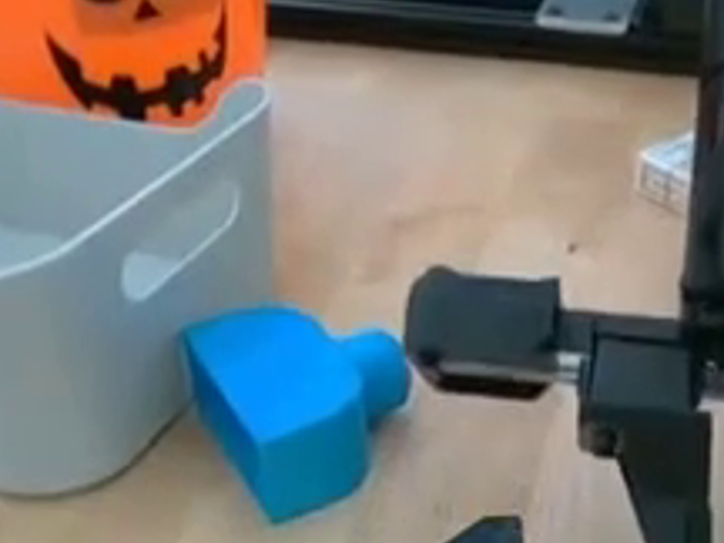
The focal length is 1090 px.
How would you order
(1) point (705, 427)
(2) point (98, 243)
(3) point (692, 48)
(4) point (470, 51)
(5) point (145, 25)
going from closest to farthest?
(1) point (705, 427)
(2) point (98, 243)
(5) point (145, 25)
(3) point (692, 48)
(4) point (470, 51)

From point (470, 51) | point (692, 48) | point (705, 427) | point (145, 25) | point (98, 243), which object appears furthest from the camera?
point (470, 51)

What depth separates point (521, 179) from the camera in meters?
0.49

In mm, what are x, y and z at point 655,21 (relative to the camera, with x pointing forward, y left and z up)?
(589, -160, 138)

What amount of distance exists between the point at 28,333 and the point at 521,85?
34.2cm

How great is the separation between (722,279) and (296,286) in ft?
0.76

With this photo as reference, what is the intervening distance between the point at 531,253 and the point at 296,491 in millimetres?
162

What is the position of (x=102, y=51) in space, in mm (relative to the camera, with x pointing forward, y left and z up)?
(442, 91, 80)

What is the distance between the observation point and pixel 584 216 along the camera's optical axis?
1.505 ft

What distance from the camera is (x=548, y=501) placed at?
1.041 ft

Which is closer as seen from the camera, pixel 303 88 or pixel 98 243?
pixel 98 243

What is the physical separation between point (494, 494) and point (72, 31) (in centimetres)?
23.6

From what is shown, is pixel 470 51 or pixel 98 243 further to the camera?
pixel 470 51

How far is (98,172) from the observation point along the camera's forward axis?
440mm

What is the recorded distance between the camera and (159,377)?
35.0cm

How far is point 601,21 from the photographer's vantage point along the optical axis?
1.945ft

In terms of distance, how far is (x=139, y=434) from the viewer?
34.7 cm

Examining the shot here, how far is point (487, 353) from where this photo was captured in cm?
23.0

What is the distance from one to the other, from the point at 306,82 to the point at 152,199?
28.9cm

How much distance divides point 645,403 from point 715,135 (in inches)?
2.58

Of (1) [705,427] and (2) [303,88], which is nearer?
(1) [705,427]

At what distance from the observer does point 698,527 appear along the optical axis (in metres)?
0.23

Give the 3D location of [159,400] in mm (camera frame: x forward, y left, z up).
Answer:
(353, 59, -40)
